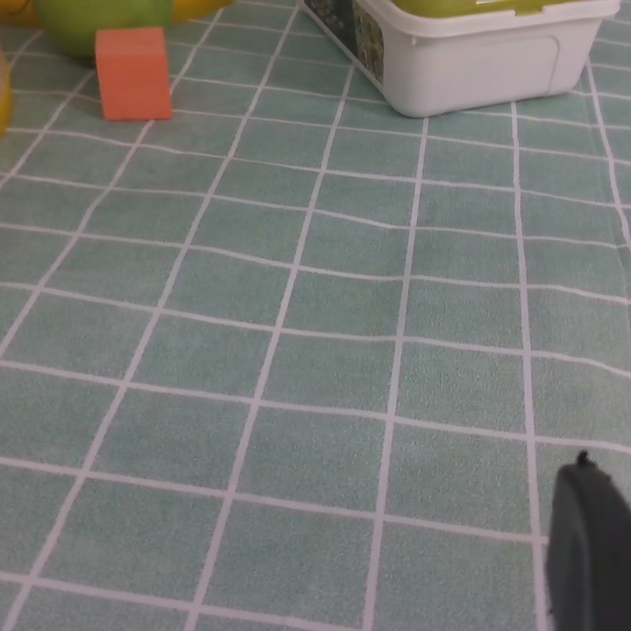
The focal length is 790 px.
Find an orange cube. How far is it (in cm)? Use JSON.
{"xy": [131, 53], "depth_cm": 40.3}
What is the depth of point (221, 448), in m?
0.266
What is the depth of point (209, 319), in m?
0.312
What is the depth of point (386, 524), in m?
0.246
